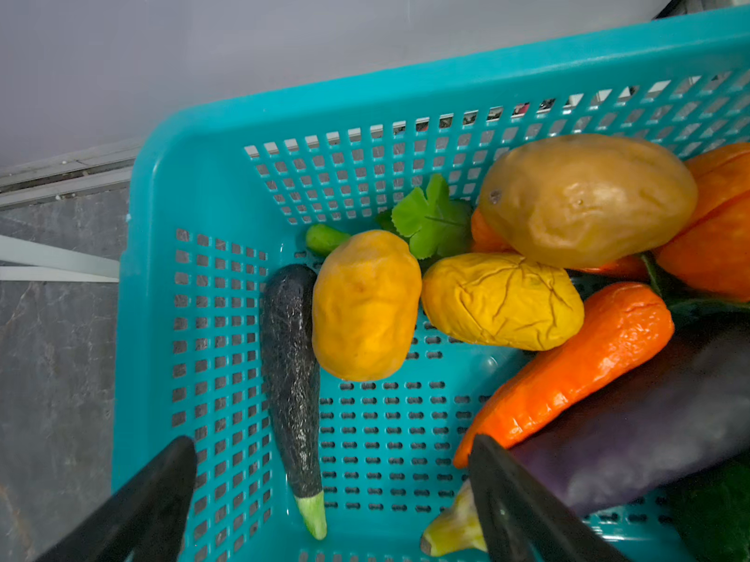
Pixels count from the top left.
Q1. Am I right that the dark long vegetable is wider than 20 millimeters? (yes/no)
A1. Yes

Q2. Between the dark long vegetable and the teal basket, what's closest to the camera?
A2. The teal basket

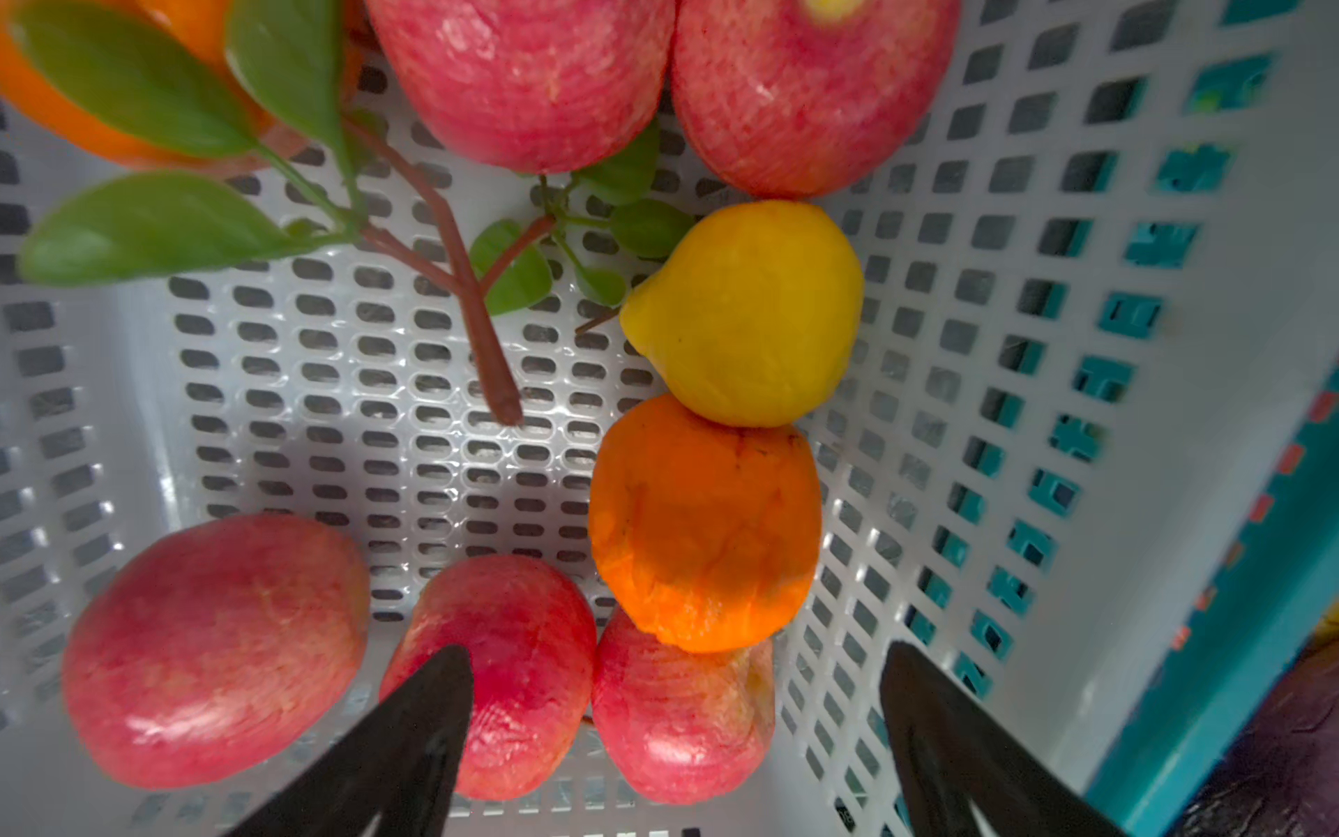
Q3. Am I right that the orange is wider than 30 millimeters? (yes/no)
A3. Yes

